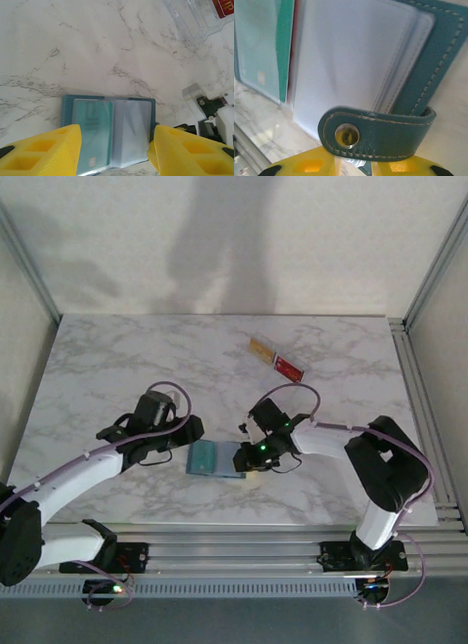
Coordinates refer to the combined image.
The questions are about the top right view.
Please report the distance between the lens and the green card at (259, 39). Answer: 12.2 centimeters
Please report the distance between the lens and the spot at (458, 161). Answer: 7.1 centimeters
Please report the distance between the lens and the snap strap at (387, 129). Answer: 5.9 centimeters
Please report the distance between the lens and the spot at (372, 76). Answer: 8.1 centimeters
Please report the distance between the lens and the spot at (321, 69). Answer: 9.8 centimeters
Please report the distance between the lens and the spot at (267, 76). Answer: 13.4 centimeters
